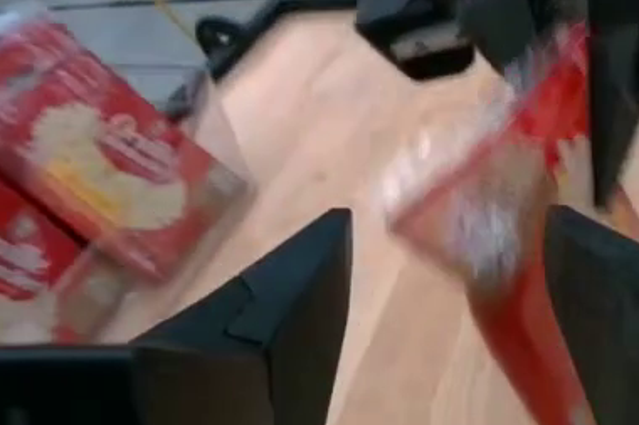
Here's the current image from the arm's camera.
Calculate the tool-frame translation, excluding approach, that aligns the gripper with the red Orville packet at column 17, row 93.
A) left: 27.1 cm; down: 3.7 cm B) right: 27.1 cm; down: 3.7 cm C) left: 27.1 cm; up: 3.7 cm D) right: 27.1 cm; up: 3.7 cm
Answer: A)
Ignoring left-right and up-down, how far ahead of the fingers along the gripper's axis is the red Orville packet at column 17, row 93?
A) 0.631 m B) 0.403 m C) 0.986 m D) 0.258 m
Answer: D)
